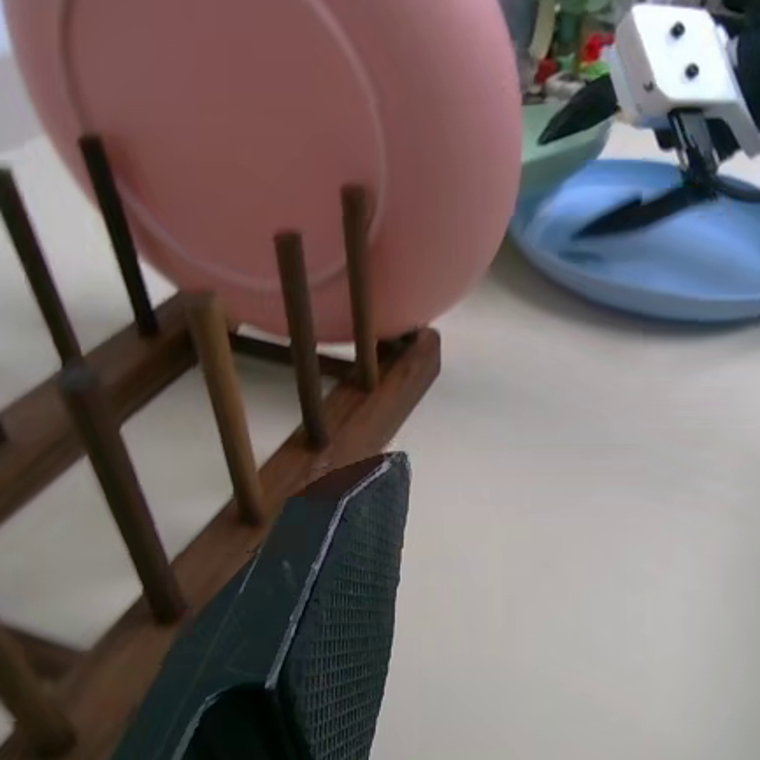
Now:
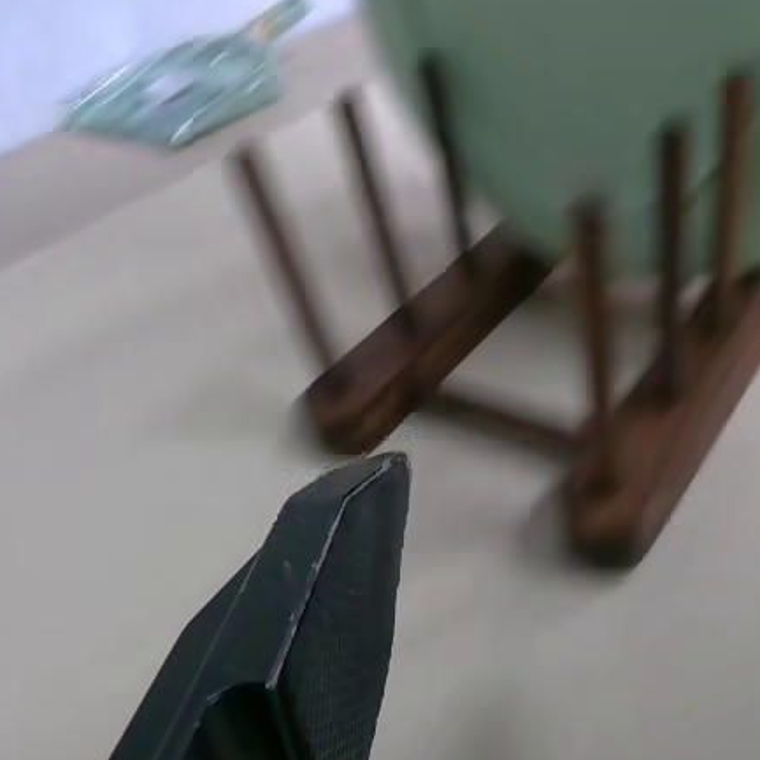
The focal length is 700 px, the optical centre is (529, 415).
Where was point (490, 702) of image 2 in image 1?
out of view
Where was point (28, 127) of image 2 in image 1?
out of view
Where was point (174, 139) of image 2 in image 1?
out of view
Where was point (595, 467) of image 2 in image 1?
[36, 731]
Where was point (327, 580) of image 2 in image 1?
on the gripper
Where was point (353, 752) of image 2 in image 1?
on the gripper
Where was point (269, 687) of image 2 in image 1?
on the gripper
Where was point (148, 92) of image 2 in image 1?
out of view
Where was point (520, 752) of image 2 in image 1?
out of view
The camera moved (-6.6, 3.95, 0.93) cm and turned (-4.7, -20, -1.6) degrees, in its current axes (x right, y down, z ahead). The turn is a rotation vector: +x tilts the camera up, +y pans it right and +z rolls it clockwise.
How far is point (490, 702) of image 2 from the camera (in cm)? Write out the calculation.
Same point in image 1: out of view, so can't triangulate
Depth by eye ≈ 14.8 cm
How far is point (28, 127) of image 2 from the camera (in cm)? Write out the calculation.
Same point in image 1: out of view, so can't triangulate
Depth by eye ≈ 51.1 cm
